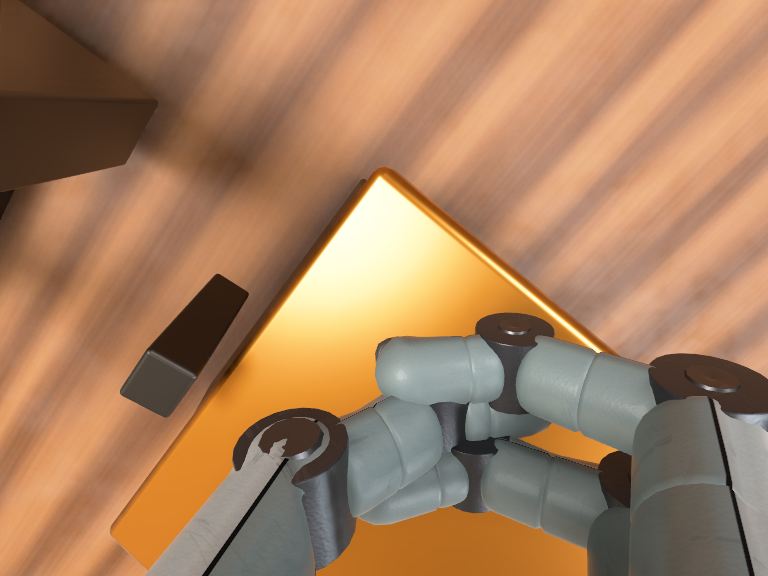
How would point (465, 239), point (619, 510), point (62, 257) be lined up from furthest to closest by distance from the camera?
1. point (62, 257)
2. point (465, 239)
3. point (619, 510)

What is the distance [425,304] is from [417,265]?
1.4 centimetres

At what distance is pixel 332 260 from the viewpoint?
0.533 ft

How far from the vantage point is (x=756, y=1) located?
0.24 m

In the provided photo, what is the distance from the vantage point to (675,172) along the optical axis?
268 millimetres

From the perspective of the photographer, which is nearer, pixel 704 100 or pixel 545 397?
pixel 545 397

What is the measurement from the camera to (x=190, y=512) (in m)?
0.20

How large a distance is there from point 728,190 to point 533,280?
0.13 metres

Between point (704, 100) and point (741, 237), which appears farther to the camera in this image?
point (741, 237)

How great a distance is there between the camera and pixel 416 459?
0.08 meters

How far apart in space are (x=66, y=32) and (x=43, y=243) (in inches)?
4.74

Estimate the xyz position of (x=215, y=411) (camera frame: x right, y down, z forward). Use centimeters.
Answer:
(-7.1, 5.2, 18.5)

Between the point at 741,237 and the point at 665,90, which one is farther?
the point at 741,237

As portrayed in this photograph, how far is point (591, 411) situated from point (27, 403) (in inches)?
14.70

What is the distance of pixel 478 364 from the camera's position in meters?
0.09

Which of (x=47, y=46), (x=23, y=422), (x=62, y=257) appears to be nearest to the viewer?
(x=47, y=46)

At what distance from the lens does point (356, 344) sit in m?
0.17

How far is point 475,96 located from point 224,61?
0.14m

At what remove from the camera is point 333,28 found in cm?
23.2

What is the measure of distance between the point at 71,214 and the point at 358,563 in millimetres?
249

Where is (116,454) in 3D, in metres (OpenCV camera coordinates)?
(-0.200, 0.124, 0.328)

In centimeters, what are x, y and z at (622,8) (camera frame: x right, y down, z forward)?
(12.7, -14.9, 23.4)

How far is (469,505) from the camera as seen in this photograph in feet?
0.31
